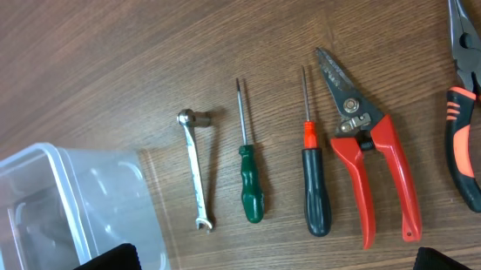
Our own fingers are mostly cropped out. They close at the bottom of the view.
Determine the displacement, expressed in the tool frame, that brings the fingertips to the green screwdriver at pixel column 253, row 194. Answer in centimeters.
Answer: left 2.2, down 6.8, forward 14.8
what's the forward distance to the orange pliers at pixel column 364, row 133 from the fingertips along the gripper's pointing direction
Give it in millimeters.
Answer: 147
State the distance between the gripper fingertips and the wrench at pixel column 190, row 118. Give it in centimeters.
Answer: 19.9
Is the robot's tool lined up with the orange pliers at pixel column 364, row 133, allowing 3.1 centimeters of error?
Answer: no
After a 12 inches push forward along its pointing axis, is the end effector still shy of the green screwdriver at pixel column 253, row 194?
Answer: no
